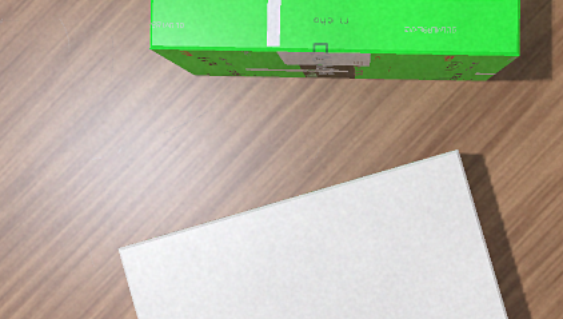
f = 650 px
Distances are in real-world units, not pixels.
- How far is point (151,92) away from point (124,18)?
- Around 1.0in, point to point.
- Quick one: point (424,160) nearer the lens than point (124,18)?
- yes
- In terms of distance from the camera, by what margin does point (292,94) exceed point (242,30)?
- I'd say 1.8in.
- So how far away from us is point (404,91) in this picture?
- 8.3in.
